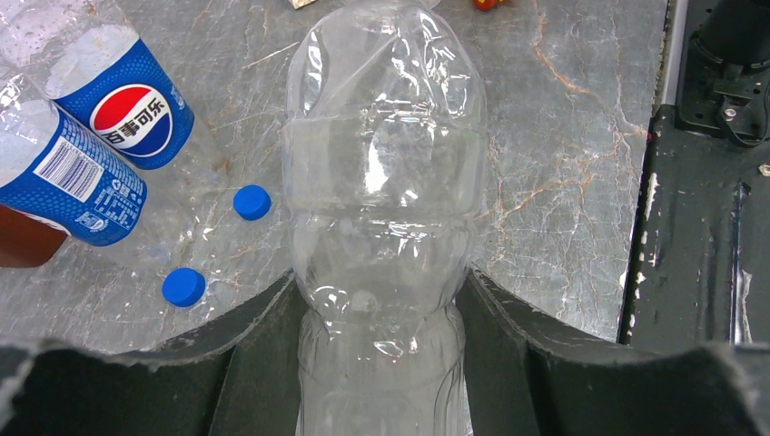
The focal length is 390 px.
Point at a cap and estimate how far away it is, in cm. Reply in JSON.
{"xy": [185, 282], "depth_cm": 30.9}
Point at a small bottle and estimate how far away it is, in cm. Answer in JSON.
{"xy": [68, 182], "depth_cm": 22.5}
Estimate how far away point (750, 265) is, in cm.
27.2
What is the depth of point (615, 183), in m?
0.318
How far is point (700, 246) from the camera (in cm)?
28.6
